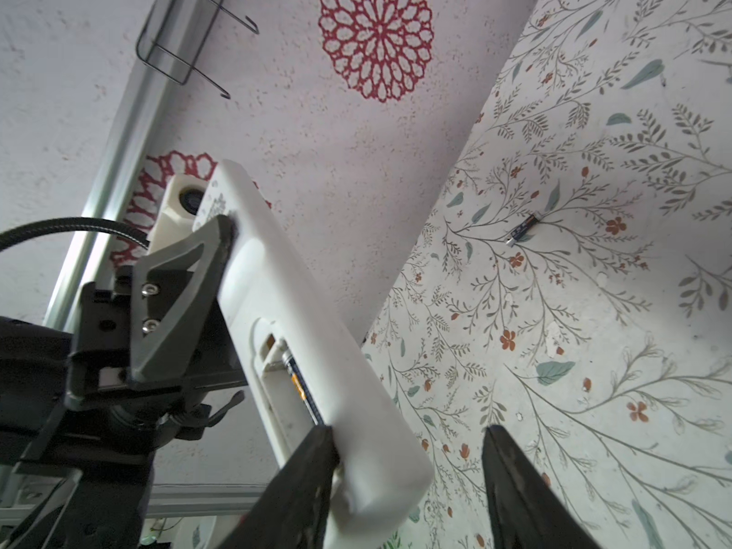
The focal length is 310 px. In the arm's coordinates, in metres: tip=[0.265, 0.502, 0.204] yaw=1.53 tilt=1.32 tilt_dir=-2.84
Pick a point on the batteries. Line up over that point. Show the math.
Batteries: at (299, 380)
Where the gripper would land: (406, 442)
Gap right in the image ≈ -0.026 m
Gap up in the image ≈ 0.020 m
Image right, in the arm's axes = (cos(yaw), sin(yaw)) = (cos(1.53), sin(1.53)) = (0.041, 0.999)
Image up, in the arm's axes = (-sin(yaw), cos(yaw)) = (-0.999, 0.041)
Move = gap right · image right + gap up · image up = -0.026 · (0.041, 0.999) + 0.020 · (-0.999, 0.041) = (-0.021, -0.025) m
Goal = tip + move = (0.265, 0.502) + (-0.021, -0.025) = (0.244, 0.477) m
Length of the move = √((-0.021)² + (-0.025)²) = 0.033 m
Lined up before moving (within 0.02 m)? 0.033 ≥ 0.02, so no
